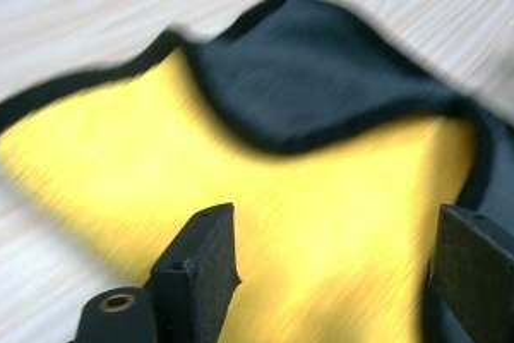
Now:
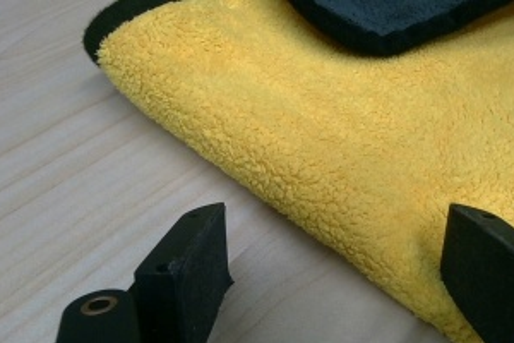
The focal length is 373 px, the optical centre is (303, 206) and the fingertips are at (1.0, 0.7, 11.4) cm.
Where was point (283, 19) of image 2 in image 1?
[192, 112]
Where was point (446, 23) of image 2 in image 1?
[337, 133]
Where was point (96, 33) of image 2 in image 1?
out of view
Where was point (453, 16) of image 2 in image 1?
[344, 128]
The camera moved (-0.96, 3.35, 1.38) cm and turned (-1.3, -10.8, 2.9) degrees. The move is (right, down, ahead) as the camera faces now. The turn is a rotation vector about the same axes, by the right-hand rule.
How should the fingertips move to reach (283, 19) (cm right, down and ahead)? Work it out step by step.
Same point in image 1: (192, 112)
Lens distortion: small
With the camera's turn undone = (192, 112) rotated by (1.3, 10.8, -2.9) degrees = (260, 111)
Parallax in y = 111 - 19 = 92 px
Pixels from centre = 111 - 206 = -95 px
Depth = (focal length × move down - pixels from centre × move ahead) / parallax = (373 × 3.35 - (-95) × 1.38) / 92 = (1249.55 - (-131.1)) / 92 = 1380.65 / 92 = 15.0 cm
Right of the camera = (x - centre x) × depth / focal length = (283 - 303) × 15.0 / 373 = -0.8 cm
Down from the camera = (y - centre y) × depth / focal length = (19 - 206) × 15.0 / 373 = -7.5 cm
Offset = (right, down, depth) - fingertips = (-0.8, -7.5, 15.0) - (1.0, 0.7, 11.4) = (-1.8, -8.2, 3.6) cm
Would the fingertips close on that exact spot? no
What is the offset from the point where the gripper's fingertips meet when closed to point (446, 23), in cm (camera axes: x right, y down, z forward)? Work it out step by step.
Same point in image 1: (337, 133)
Lens distortion: small
With the camera's turn undone = (337, 133) rotated by (1.3, 10.8, -2.9) degrees = (406, 118)
Parallax in y = 118 - 23 = 95 px
Pixels from centre = 118 - 206 = -88 px
Depth = (focal length × move down - pixels from centre × move ahead) / parallax = (373 × 3.35 - (-88) × 1.38) / 95 = (1249.55 - (-121.44)) / 95 = 1370.99 / 95 = 14.4 cm
Right of the camera = (x - centre x) × depth / focal length = (446 - 303) × 14.4 / 373 = 5.5 cm
Down from the camera = (y - centre y) × depth / focal length = (23 - 206) × 14.4 / 373 = -7.1 cm
Offset = (right, down, depth) - fingertips = (5.5, -7.1, 14.4) - (1.0, 0.7, 11.4) = (4.5, -7.8, 3.0) cm
Would the fingertips close on that exact spot? no
